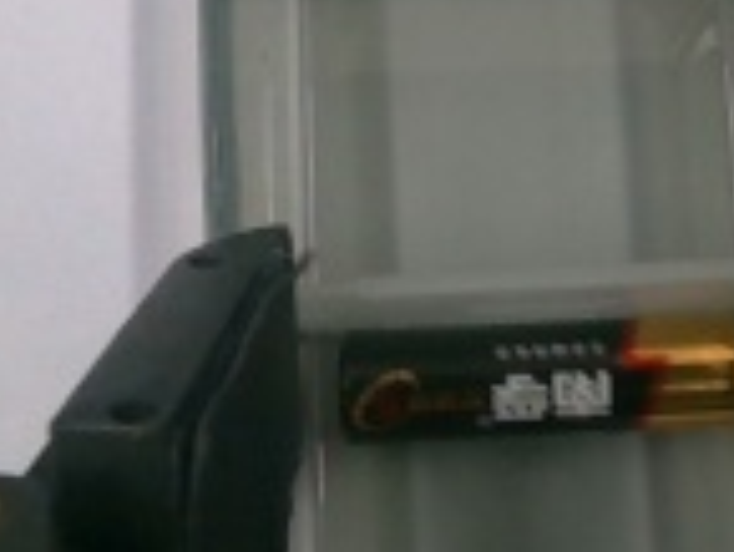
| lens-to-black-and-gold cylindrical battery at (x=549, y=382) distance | 0.12 m. |
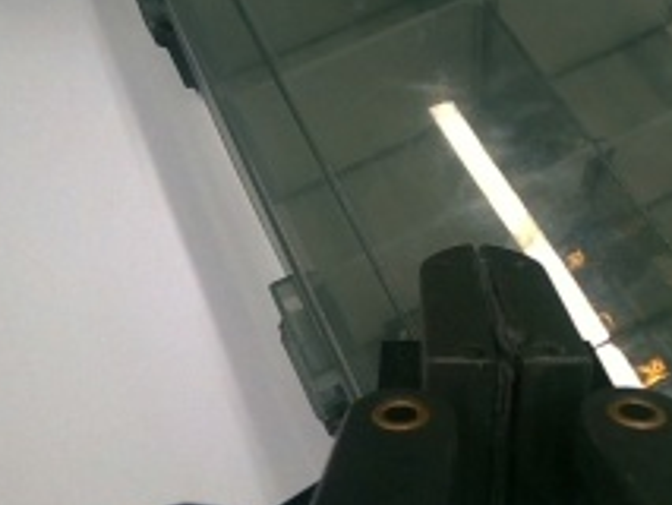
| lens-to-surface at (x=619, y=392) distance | 0.07 m. |
